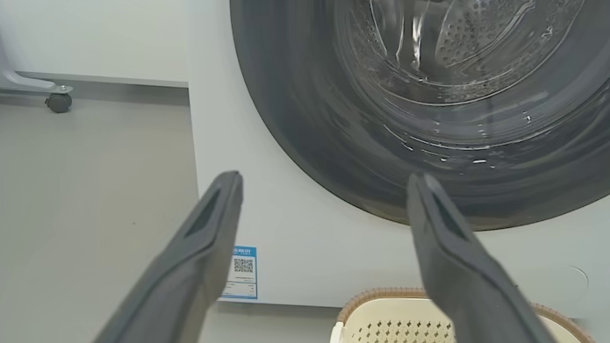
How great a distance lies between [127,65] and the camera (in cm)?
114.8

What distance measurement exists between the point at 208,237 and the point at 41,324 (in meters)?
0.678

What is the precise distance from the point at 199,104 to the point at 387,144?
8.07 inches

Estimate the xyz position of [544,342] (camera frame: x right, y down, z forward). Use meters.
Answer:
(0.036, 0.025, 0.066)

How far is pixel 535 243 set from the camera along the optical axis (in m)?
0.553

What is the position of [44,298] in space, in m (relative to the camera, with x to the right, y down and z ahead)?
(-0.386, 0.187, 0.675)

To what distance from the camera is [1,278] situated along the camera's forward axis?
27.68 inches

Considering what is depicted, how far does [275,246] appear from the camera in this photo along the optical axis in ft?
1.892

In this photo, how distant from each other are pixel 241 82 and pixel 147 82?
2.738 ft

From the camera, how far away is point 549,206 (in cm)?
46.7

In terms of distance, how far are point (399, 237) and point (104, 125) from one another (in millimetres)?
852

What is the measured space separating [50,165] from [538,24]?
0.958 meters

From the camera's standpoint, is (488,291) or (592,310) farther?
(592,310)

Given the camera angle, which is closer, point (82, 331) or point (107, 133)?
point (82, 331)

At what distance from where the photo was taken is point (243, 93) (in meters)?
0.449

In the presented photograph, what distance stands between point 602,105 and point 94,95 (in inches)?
48.76

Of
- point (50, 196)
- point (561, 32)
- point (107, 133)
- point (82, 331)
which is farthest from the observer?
point (107, 133)

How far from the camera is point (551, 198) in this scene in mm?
462

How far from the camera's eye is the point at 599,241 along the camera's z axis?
0.549m

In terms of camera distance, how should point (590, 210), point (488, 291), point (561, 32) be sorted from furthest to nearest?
point (590, 210), point (561, 32), point (488, 291)

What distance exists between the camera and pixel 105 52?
1.127m

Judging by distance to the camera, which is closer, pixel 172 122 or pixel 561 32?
pixel 561 32

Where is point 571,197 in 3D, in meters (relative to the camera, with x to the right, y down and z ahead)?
(0.284, 0.029, 0.457)
